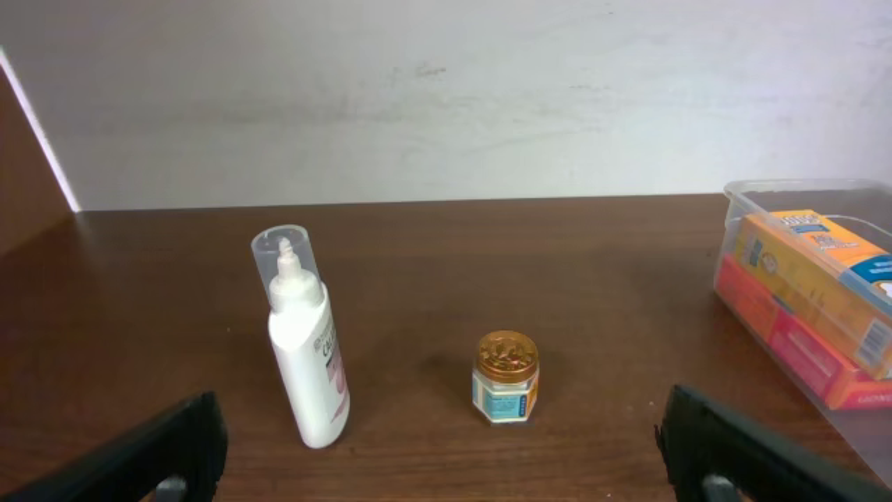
true width of the bottle near x=310, y=366 - 0.034 metres.
range the bottle near x=310, y=366 to the orange box near x=823, y=280 - 0.328 metres.
